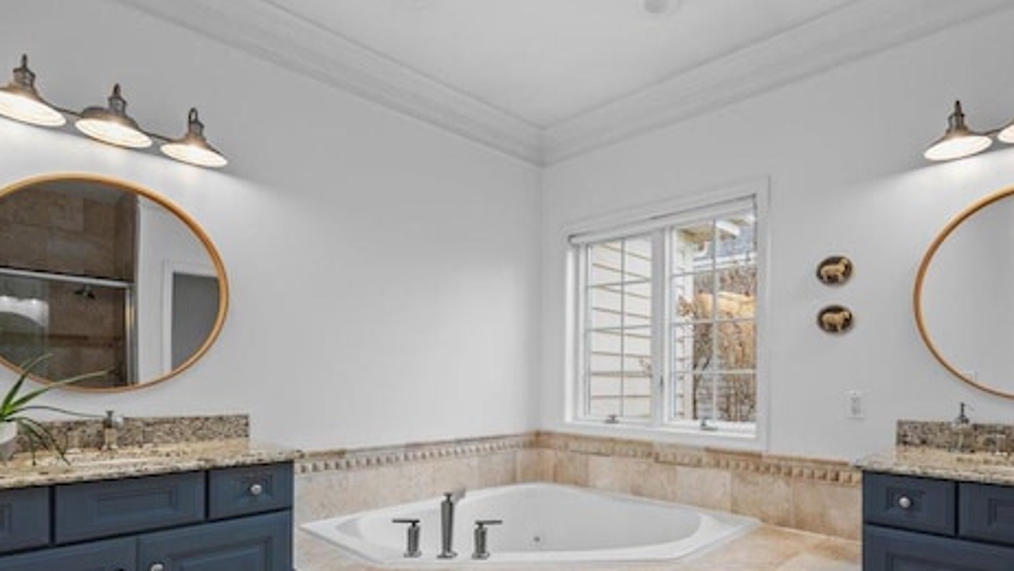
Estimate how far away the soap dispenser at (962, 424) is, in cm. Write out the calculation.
Edges: (961, 402), (962, 453)
True size ≈ 19.7 cm
Size in pixels = √((962 − 961)² + (453 − 402)²) = 51 px
Focal length ≈ 630 px
Distance = focal length × true size ÷ size in pixels = 630 × 19.7 ÷ 51 = 243.4 cm
